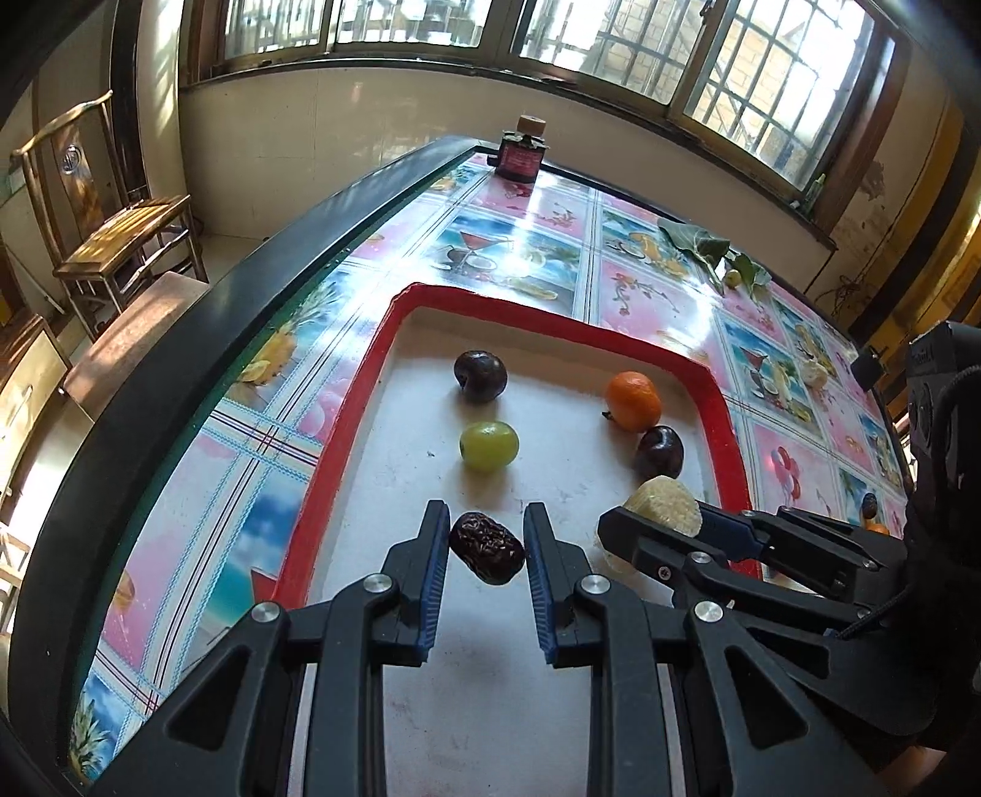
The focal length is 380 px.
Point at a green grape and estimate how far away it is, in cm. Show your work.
Location: (488, 444)
Edges: (460, 446), (518, 446)
Span in the image = 518 − 460 = 58 px
True span ≈ 2.5 cm
Depth = focal length × true span ÷ span in the image = 380 × 2.5 ÷ 58 = 16.4 cm
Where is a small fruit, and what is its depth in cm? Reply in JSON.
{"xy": [631, 396], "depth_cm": 18.4}
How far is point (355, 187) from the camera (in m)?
0.315
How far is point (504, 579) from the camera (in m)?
0.109
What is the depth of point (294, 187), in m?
1.166
